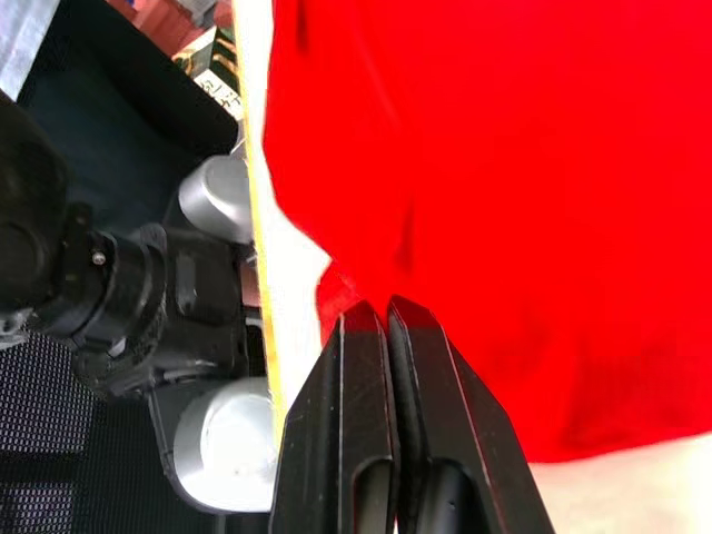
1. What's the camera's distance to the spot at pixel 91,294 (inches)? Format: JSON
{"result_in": 9.2}
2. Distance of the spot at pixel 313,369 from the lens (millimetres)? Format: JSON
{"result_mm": 71}
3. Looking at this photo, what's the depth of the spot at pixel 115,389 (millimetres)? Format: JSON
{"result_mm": 277}
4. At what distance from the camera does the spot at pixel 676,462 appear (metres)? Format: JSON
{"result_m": 0.116}
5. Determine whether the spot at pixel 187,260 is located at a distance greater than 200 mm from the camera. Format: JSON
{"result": true}
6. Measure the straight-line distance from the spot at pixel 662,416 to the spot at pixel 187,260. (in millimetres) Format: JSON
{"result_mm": 271}
